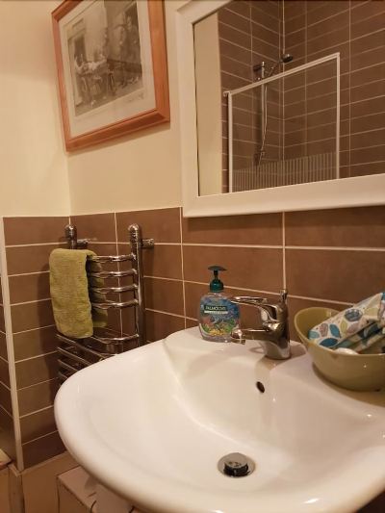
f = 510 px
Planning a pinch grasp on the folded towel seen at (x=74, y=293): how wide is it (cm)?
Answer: Approximately 16 cm.
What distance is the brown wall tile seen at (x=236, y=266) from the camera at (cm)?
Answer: Its depth is about 129 cm.
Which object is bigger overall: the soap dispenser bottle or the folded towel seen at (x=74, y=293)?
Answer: The folded towel is physically larger.
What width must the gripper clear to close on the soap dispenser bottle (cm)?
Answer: 10 cm or so.
